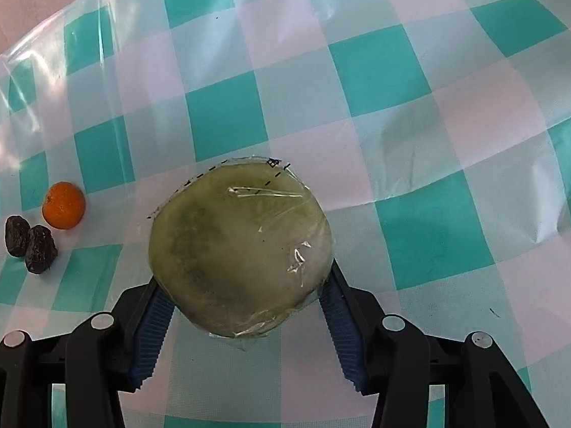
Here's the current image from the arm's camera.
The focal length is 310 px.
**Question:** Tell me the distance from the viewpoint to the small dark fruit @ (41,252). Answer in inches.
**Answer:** roughly 8.2 in

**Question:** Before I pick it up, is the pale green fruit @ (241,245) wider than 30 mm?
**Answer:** yes

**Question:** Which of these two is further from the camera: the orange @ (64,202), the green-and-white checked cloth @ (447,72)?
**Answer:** the orange

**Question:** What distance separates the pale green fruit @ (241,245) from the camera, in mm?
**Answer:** roughly 95 mm

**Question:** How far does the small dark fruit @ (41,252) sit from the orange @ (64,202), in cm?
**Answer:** roughly 4.7 cm

